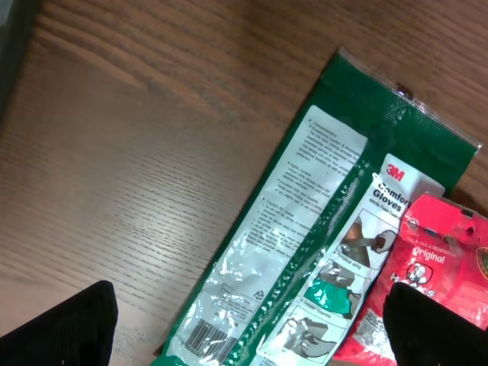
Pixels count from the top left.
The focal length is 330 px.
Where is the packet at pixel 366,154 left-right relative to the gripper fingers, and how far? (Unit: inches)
Right 3.5 inches
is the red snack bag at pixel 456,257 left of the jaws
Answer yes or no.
No
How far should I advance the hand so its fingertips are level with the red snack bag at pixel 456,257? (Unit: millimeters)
About 129 millimeters
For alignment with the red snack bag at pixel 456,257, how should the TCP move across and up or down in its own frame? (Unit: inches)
Right 6.3 inches; down 3.5 inches
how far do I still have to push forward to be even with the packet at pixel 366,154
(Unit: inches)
About 6.5 inches
